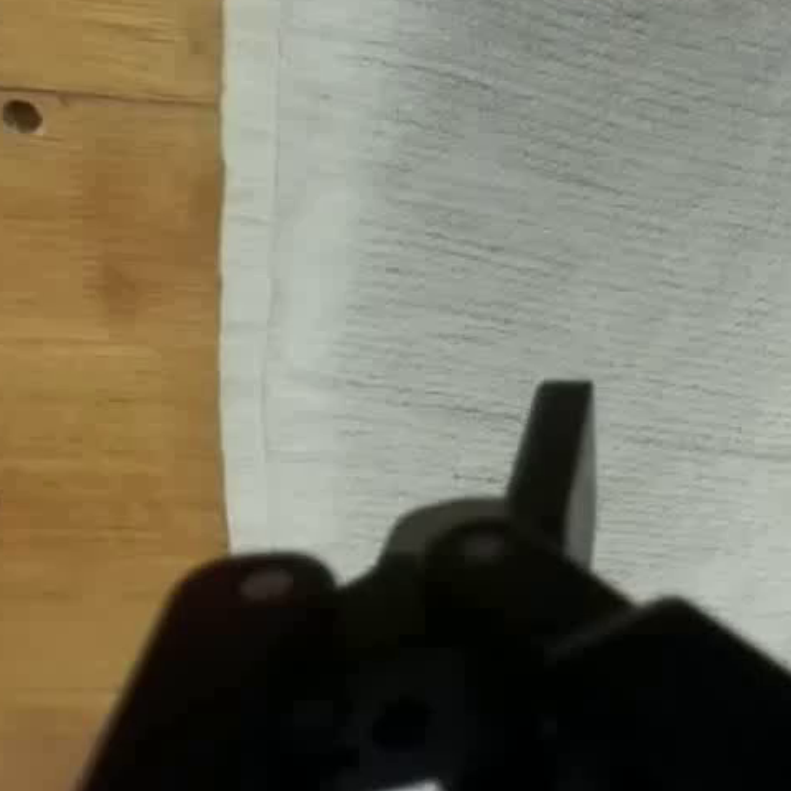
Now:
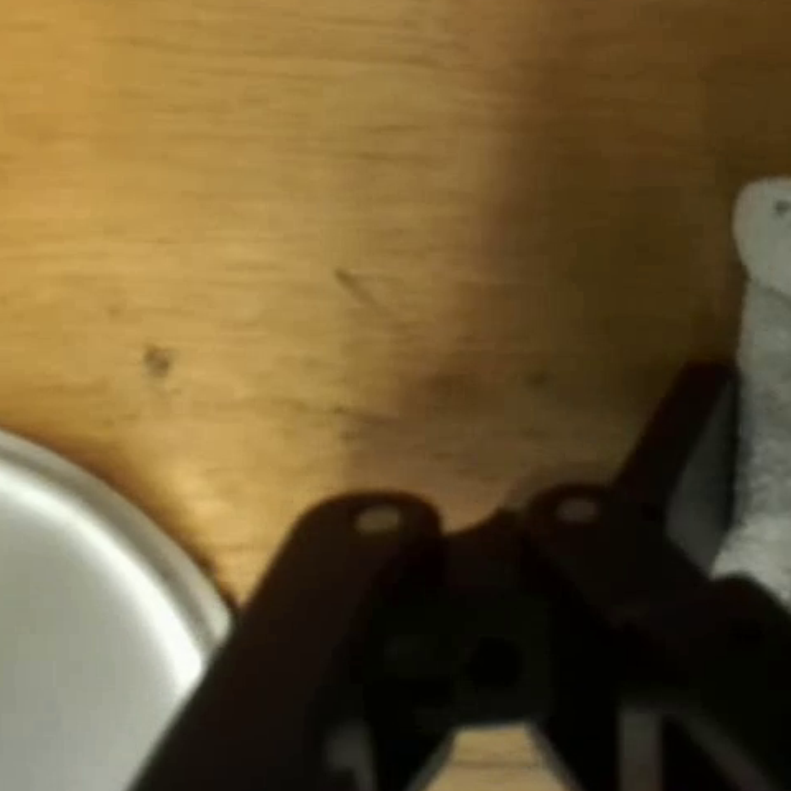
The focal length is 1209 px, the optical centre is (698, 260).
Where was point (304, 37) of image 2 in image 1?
out of view
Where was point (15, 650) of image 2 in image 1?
out of view
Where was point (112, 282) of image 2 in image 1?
out of view
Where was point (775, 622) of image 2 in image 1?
on the gripper
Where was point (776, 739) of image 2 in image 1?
on the gripper
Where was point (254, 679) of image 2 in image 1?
on the gripper
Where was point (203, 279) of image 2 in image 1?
out of view
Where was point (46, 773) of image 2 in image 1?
out of view
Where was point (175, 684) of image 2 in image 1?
out of view
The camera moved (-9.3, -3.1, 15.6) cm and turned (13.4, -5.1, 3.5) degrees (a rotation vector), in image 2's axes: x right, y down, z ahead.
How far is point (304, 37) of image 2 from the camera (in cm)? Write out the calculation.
In image 1: out of view, so can't triangulate
Estimated depth ≈ 14.5 cm
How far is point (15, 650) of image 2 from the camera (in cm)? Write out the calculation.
In image 1: out of view, so can't triangulate
Estimated depth ≈ 14.1 cm
